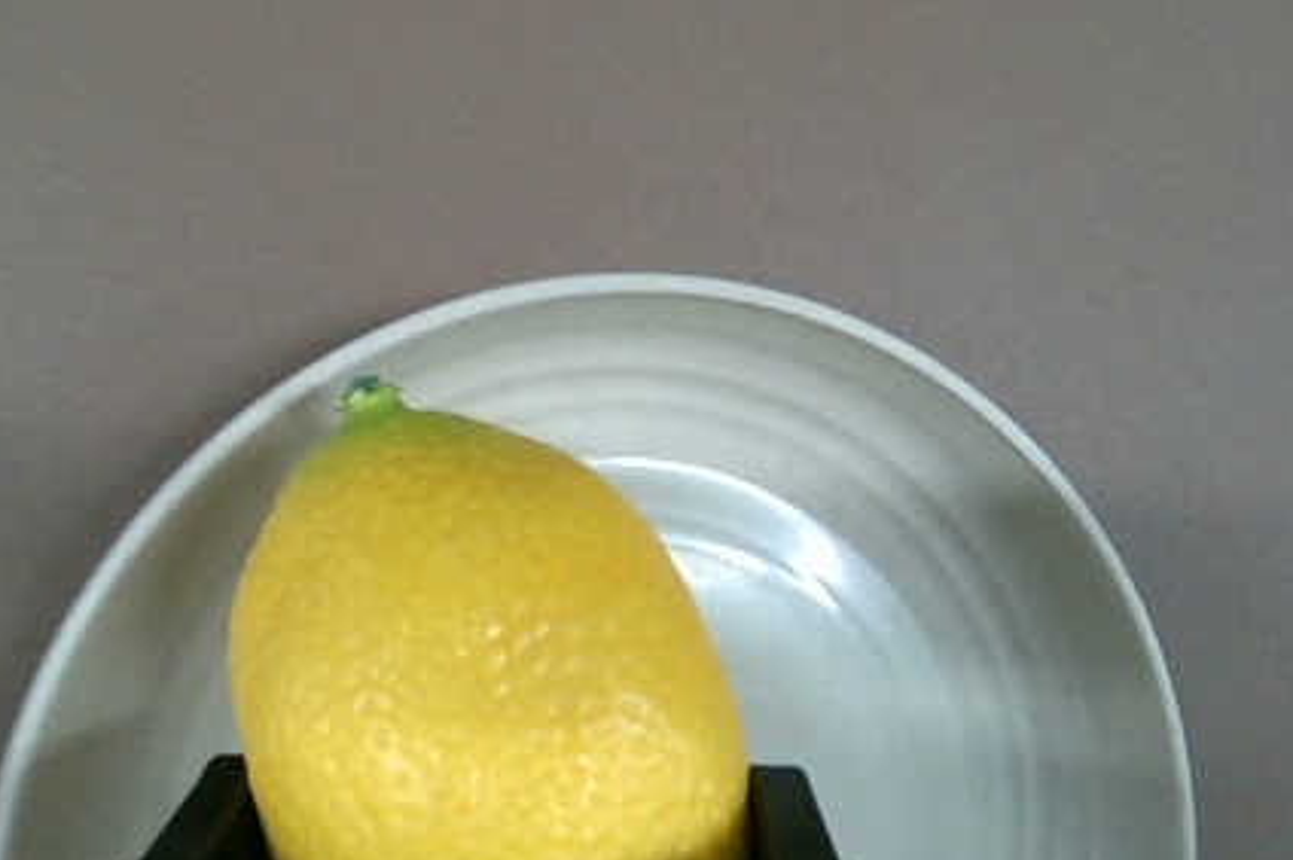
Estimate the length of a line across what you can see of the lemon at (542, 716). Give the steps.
Physical size ≈ 5.2 cm
Edges: (259, 802), (717, 664)
Apparent size = √((717 − 259)² + (802 − 664)²) = 478 px
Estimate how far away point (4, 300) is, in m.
0.19
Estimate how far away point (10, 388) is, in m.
0.19
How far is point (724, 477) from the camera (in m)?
0.20
